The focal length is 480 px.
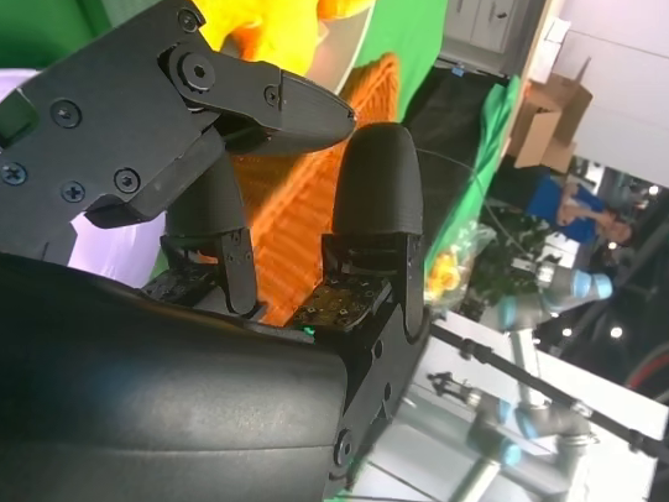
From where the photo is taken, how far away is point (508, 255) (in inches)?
52.98

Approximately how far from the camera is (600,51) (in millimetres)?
2263

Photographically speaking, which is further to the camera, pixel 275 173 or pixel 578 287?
pixel 578 287

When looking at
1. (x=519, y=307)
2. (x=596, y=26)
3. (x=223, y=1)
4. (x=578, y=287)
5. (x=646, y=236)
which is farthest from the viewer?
(x=646, y=236)

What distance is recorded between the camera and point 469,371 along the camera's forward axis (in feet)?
6.196

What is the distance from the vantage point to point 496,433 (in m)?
1.435

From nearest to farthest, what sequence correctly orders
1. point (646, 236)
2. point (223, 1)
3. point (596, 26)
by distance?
point (223, 1) → point (596, 26) → point (646, 236)

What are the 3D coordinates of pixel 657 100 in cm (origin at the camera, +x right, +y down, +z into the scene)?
(162.7, -75.9, 231.2)

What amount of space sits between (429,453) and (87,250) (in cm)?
176.3

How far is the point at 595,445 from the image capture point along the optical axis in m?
1.600

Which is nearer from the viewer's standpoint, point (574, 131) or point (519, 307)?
point (519, 307)

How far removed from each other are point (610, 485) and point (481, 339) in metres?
0.717

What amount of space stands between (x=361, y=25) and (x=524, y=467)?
1.638m

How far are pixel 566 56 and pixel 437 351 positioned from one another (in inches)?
64.86

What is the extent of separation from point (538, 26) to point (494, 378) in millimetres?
1436

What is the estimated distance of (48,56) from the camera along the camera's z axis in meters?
0.241

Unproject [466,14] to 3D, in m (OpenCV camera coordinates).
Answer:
(0.620, -1.112, 2.199)

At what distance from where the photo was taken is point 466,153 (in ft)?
4.038

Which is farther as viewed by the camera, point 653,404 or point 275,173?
point 653,404

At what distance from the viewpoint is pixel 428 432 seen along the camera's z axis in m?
1.638

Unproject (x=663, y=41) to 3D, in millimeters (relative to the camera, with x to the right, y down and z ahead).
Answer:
(1516, -968, 2106)

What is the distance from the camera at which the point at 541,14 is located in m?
2.052

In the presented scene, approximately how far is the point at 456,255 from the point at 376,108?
79.1 centimetres
